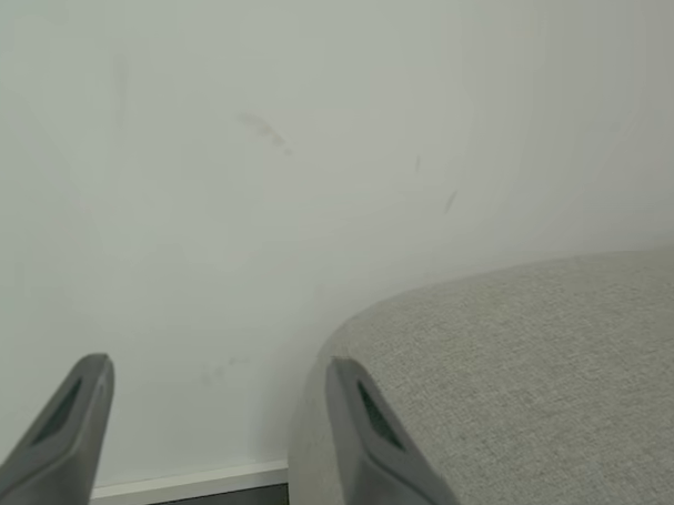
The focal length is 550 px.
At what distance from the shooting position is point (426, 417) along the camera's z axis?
0.27 meters

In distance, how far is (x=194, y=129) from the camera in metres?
0.43

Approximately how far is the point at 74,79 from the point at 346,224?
250mm

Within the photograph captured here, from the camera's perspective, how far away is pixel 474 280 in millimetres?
380

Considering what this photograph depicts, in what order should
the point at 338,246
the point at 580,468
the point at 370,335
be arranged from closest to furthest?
the point at 580,468 < the point at 370,335 < the point at 338,246

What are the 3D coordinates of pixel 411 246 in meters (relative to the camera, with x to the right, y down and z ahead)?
(0.065, -0.004, 0.524)

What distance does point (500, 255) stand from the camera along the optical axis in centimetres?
55.3

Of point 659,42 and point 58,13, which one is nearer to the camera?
point 58,13

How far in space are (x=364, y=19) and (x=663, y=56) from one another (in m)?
0.26

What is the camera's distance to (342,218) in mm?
496

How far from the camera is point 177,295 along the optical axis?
47.9cm

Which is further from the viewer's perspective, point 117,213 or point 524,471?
point 117,213

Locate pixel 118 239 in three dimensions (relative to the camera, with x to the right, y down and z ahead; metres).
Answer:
(-0.186, -0.014, 0.445)

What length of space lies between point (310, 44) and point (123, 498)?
48.1 centimetres

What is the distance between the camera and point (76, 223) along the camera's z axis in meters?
0.43

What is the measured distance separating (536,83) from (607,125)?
0.267ft

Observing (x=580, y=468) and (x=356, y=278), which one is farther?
(x=356, y=278)

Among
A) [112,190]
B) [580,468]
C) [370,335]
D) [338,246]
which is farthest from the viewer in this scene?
[338,246]

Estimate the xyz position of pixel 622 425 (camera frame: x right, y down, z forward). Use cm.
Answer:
(11.7, 7.2, 23.9)

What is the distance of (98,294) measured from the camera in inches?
17.99

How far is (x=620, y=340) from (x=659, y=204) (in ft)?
1.11

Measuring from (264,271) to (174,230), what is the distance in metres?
0.09

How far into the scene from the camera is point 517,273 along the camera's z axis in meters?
0.38
